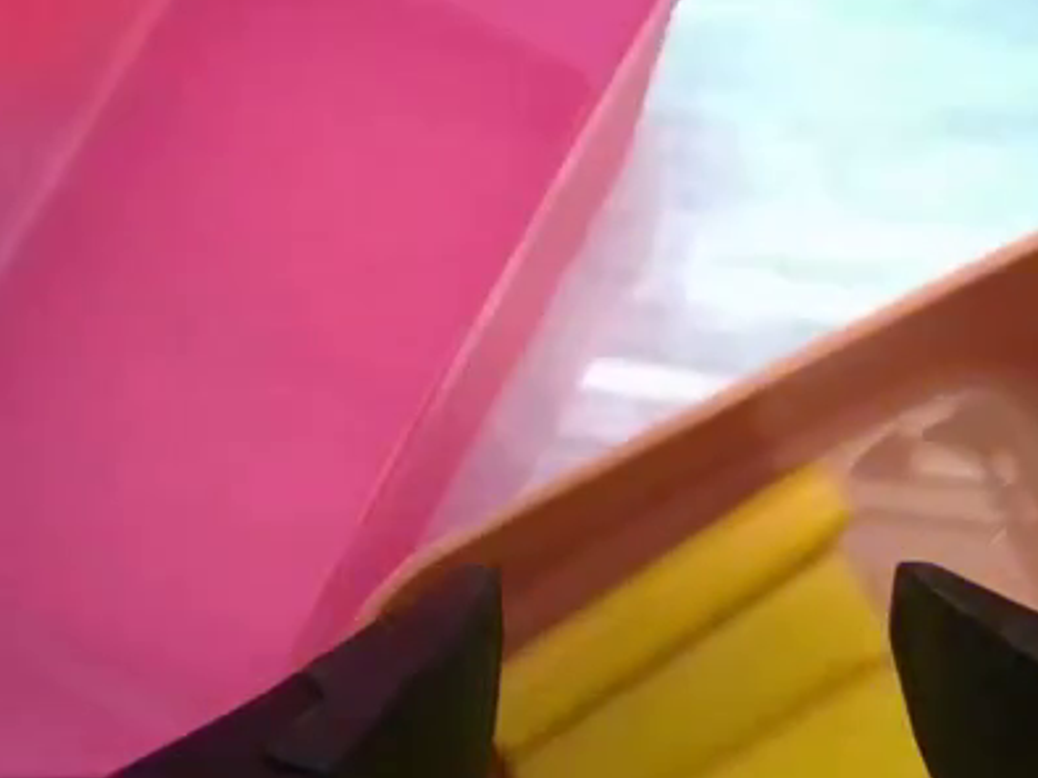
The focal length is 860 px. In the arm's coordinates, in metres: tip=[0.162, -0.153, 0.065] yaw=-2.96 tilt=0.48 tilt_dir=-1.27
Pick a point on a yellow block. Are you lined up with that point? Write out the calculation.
Yellow block: pixel (729, 561)
Going straight down, the gripper lands at: (699, 588)
Error right in the image ~ 0.005 m
Error up in the image ~ 0.005 m
Image right, in the arm's axes = (cos(yaw), sin(yaw)) = (cos(-2.96), sin(-2.96)) = (-0.984, -0.181)
Image up, in the arm's axes = (-sin(yaw), cos(yaw)) = (0.181, -0.984)
Move = error right * image right + error up * image up = 0.005 * (-0.984, -0.181) + 0.005 * (0.181, -0.984) = (-0.004, -0.006) m
New position = tip + move = (0.162, -0.153) + (-0.004, -0.006) = (0.158, -0.159) m
Length of the move = sqrt((-0.004)**2 + (-0.006)**2) = 0.007 m
Lined up (within 0.02 m)? 0.007 < 0.02, so yes
